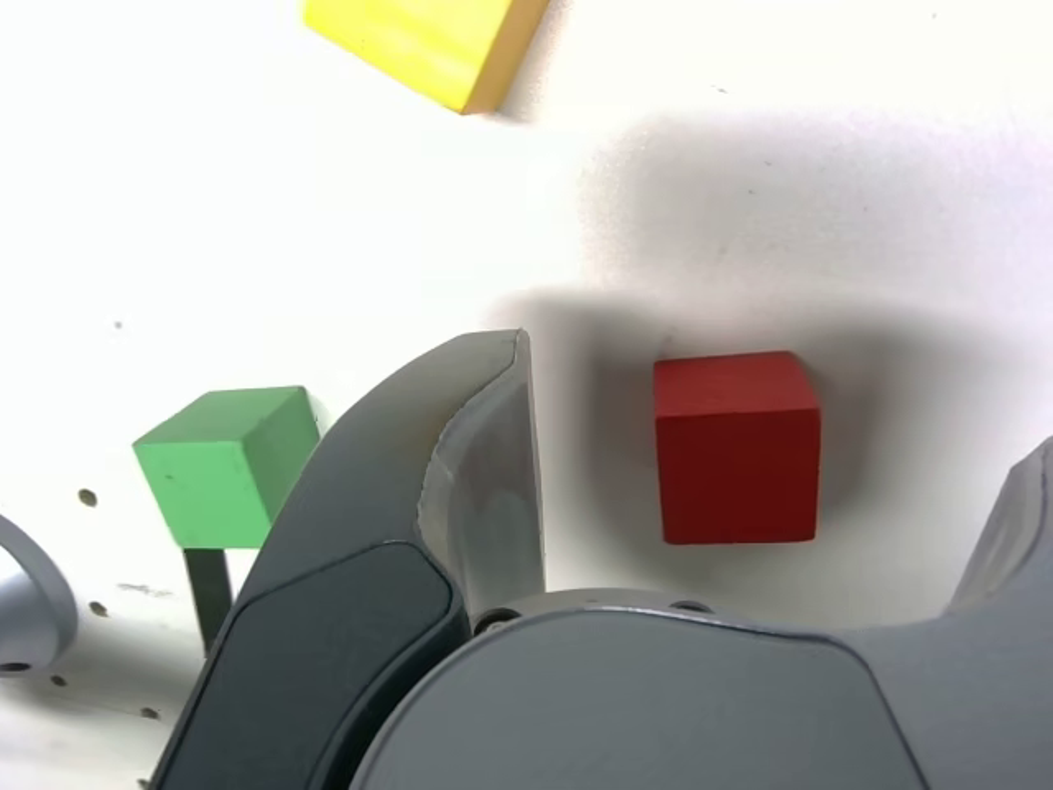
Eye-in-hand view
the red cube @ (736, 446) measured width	4.0 cm
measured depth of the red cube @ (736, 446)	16.1 cm
